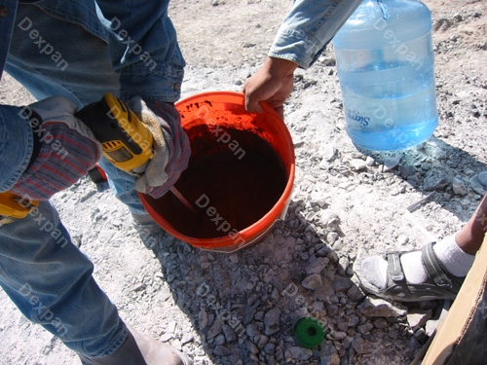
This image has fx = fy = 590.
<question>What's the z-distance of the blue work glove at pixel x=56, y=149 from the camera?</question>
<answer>Around 0.857 metres</answer>
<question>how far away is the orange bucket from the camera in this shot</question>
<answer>Around 1.351 metres</answer>
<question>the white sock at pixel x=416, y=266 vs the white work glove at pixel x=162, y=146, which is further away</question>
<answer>The white sock</answer>
